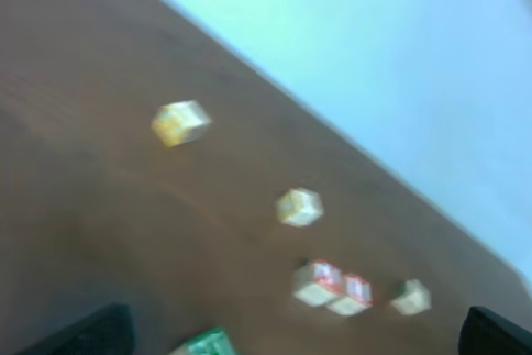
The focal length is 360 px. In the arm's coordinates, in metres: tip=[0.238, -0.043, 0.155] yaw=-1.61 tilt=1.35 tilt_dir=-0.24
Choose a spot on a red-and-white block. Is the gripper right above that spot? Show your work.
Red-and-white block: pixel (353, 301)
Where the gripper would land: below the image
Error right in the image: about 0.201 m
Error up in the image: about 0.149 m
Image right, in the arm's axes = (cos(yaw), sin(yaw)) = (cos(-1.61), sin(-1.61)) = (-0.039, -0.999)
Image up, in the arm's axes = (-sin(yaw), cos(yaw)) = (0.999, -0.039)
Move = error right * image right + error up * image up = 0.201 * (-0.039, -0.999) + 0.149 * (0.999, -0.039) = (0.141, -0.207) m
New position = tip + move = (0.238, -0.043) + (0.141, -0.207) = (0.379, -0.250) m
Distance to move = sqrt(0.141^2 + (-0.207)^2) = 0.250 m
Lined up (within 0.02 m)? 0.250 >= 0.02, so no
